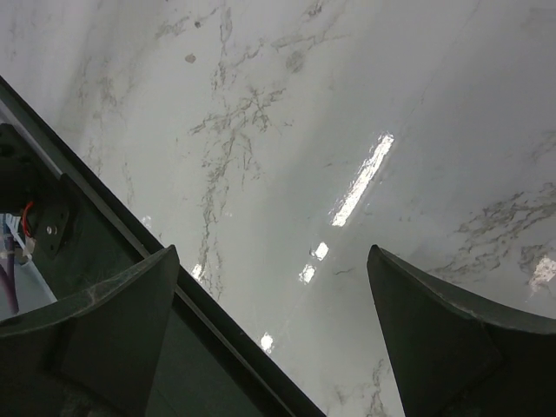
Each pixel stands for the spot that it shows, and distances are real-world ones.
1. Between the point at column 459, row 318 and the point at column 241, row 293, what's the distance?
17.1 cm
2. Tell me: the point at column 126, row 157 or the point at column 459, row 318, which is nearer the camera?
the point at column 459, row 318
3. whats closer to the camera the point at column 521, row 320 or the point at column 241, row 293
the point at column 521, row 320
